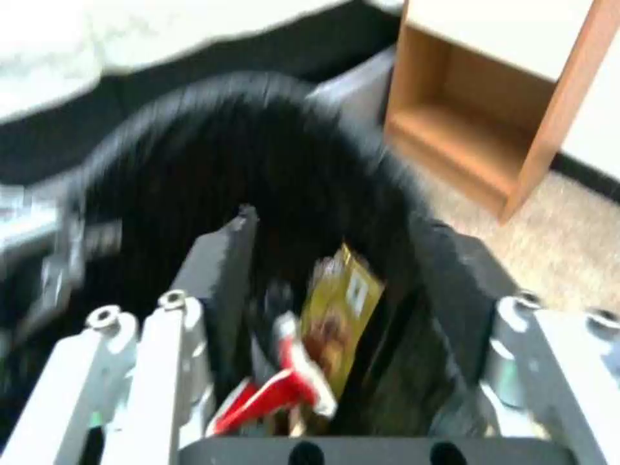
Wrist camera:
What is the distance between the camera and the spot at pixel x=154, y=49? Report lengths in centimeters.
The camera is 48.9cm from the spot at pixel x=154, y=49.
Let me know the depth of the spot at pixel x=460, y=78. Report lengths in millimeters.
Approximately 1041mm.
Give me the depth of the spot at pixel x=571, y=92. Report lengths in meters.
Somewhere near 0.699m.
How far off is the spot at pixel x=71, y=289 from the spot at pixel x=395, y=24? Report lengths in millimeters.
roughly 927mm
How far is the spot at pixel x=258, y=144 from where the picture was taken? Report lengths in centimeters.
27.1cm.
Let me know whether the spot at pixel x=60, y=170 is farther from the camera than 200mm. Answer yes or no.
Yes
